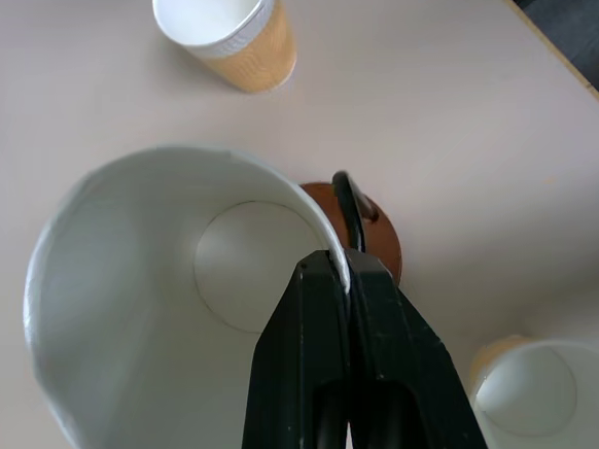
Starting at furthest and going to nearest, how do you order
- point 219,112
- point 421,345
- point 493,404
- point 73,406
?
1. point 219,112
2. point 493,404
3. point 73,406
4. point 421,345

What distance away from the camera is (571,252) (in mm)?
238

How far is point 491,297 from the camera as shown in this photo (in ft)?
0.801

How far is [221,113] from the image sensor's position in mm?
298

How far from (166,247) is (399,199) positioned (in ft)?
0.544

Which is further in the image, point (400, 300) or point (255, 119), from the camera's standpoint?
point (255, 119)

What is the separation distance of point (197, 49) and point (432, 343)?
0.216 m

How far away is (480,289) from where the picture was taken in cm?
24.6

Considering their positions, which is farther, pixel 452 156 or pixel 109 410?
pixel 452 156

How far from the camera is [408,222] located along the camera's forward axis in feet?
0.846

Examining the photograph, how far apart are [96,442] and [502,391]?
0.731 ft

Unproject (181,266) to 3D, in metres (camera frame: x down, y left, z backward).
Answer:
(0.016, 0.044, -0.150)

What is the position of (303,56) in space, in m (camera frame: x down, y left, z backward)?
(-0.119, -0.002, -0.288)

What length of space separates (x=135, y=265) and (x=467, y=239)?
0.653 feet

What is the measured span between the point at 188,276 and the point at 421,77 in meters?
0.203

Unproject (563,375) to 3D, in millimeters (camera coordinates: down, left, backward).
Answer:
(84, -146, -223)

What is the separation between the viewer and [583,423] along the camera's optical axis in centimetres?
21.4

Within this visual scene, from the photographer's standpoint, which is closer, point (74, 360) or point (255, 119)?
point (74, 360)

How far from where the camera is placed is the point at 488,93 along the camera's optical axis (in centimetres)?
25.7

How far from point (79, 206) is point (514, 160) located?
0.244 metres

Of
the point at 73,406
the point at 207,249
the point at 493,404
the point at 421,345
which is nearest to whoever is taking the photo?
the point at 421,345

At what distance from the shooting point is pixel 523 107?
0.826 ft

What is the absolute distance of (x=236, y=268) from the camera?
0.151 metres
